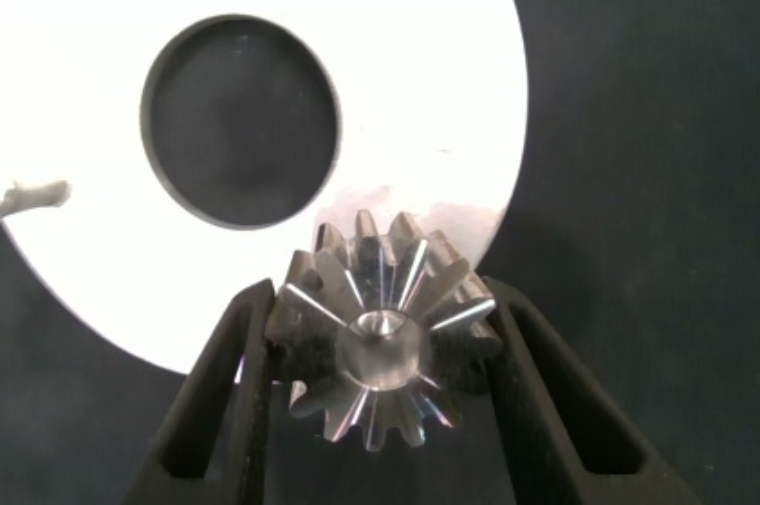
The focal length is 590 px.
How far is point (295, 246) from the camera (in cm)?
15.2
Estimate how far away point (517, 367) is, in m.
0.093
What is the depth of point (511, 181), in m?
0.144
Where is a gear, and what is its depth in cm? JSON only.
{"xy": [378, 330], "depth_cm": 10.2}
